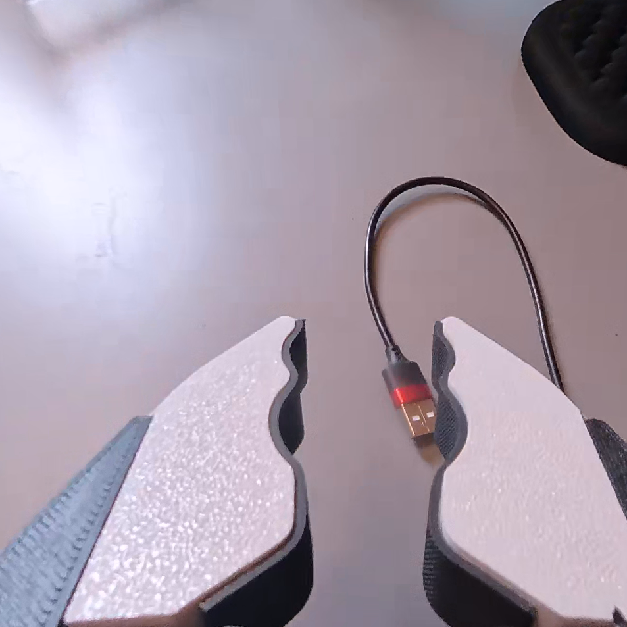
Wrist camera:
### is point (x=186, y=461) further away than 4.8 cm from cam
yes

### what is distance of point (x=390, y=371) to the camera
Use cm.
19.0 cm

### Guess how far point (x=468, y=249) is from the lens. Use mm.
228 mm

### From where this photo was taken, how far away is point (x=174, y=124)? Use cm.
27.0 cm

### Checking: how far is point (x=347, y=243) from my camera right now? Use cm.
23.1 cm

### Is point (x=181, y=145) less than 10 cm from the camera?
no

